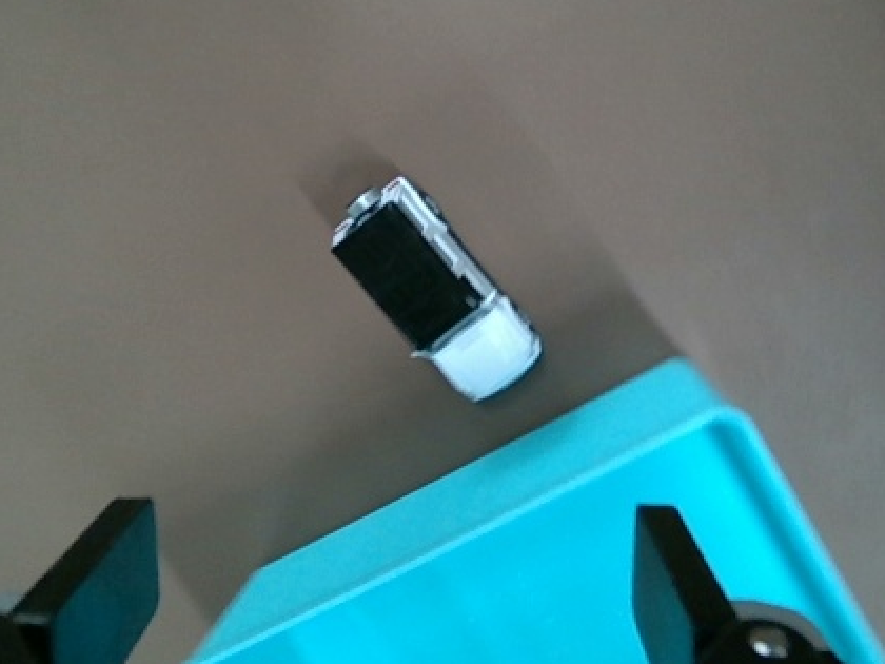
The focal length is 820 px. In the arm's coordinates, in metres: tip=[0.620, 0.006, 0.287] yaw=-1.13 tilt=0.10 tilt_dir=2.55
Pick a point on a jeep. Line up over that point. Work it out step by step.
Jeep: at (433, 287)
Spot straight below the gripper: (468, 278)
Gap right in the image ≈ -0.016 m
Gap up in the image ≈ -0.003 m
Image right, in the arm's axes = (cos(yaw), sin(yaw)) = (cos(-1.13), sin(-1.13)) = (0.427, -0.904)
Image up, in the arm's axes = (-sin(yaw), cos(yaw)) = (0.904, 0.427)
Move = gap right * image right + gap up * image up = -0.016 * (0.427, -0.904) + (-0.003) * (0.904, 0.427) = (-0.010, 0.013) m
Target = tip + move = (0.620, 0.006) + (-0.010, 0.013) = (0.610, 0.019) m
Distance to move = sqrt((-0.010)^2 + 0.013^2) = 0.016 m
Lined up before moving (within 0.02 m)? 0.016 < 0.02, so yes
